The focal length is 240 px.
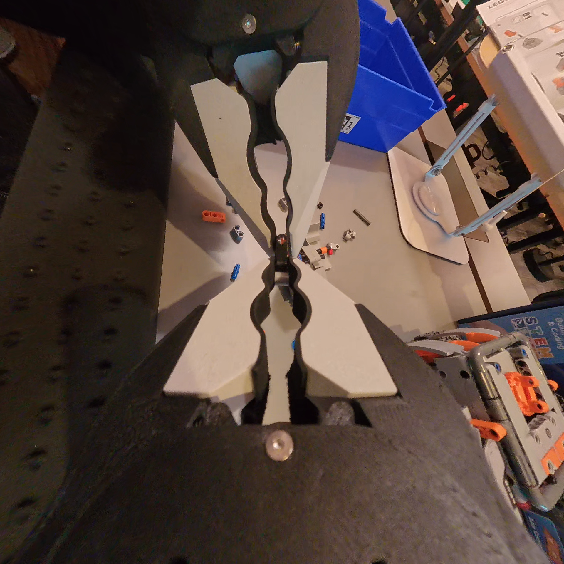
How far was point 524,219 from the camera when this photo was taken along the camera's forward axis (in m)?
1.603

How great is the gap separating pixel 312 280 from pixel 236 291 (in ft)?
0.114

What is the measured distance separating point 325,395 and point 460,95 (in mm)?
2946

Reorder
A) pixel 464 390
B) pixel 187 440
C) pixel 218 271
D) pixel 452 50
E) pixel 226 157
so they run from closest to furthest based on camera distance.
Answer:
pixel 187 440 < pixel 226 157 < pixel 464 390 < pixel 218 271 < pixel 452 50

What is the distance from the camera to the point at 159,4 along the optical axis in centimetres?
9.6

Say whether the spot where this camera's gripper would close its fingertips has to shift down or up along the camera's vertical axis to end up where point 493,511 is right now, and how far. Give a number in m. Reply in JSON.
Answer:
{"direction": "down", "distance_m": 0.058}

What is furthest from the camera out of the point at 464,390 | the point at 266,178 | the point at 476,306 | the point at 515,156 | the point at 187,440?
the point at 515,156

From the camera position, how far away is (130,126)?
0.717 feet

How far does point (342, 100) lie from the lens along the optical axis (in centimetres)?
11.2

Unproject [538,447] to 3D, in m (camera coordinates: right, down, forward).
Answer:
(0.168, 0.108, 0.155)

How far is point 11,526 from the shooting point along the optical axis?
0.116 m

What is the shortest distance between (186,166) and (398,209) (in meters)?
0.325

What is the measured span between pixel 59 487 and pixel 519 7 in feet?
2.281

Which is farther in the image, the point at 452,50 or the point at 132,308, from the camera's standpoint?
the point at 452,50

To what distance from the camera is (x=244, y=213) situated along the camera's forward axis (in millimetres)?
142

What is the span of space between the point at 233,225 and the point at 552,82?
0.402 metres

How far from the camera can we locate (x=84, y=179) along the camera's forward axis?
0.611 feet

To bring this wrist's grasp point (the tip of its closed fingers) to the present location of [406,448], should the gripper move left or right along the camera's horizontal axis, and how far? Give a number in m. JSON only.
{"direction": "right", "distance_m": 0.025}

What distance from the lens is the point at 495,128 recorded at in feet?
5.136

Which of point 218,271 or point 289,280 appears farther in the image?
point 218,271

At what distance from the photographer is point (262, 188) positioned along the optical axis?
5.33 inches

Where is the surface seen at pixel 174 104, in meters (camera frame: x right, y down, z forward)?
(-0.052, -0.086, 0.115)

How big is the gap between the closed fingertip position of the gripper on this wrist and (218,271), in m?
0.098

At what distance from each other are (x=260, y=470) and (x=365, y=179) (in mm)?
421

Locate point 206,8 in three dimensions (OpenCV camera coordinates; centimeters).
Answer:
(-3.0, -11.0, 9.6)

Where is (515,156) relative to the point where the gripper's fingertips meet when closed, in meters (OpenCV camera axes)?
(1.407, -0.740, 1.273)
